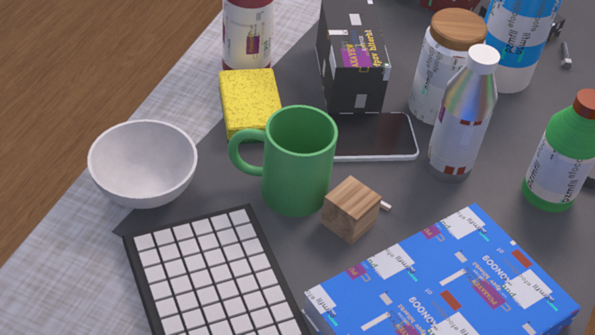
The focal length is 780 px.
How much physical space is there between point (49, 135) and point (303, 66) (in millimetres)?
1080

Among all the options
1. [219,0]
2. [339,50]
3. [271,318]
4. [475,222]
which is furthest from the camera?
[219,0]

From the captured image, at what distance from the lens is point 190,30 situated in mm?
2168

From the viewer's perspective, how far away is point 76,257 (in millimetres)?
742

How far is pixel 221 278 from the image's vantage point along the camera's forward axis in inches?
28.28

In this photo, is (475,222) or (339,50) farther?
(339,50)

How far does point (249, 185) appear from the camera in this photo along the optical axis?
2.689ft

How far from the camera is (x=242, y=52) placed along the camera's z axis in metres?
0.90

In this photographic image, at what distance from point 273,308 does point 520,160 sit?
35.2 centimetres

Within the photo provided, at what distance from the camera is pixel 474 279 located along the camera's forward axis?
0.72 m

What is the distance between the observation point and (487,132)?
904 millimetres

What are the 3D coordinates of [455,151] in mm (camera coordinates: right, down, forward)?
(164, -17, 808)

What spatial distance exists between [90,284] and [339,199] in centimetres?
24.8

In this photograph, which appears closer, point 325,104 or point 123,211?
point 123,211

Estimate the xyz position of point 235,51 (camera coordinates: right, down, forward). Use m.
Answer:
(-0.071, -0.133, 0.900)

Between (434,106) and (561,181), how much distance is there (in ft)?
0.54

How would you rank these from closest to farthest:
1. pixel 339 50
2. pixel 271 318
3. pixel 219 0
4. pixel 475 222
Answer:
pixel 271 318
pixel 475 222
pixel 339 50
pixel 219 0

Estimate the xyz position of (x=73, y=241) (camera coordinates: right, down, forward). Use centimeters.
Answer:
(-21.6, 7.1, 75.4)

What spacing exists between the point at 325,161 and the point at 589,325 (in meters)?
1.10

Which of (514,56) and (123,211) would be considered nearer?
(123,211)

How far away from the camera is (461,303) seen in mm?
705

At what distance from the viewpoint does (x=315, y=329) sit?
2.328 feet

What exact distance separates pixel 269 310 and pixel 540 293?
250mm
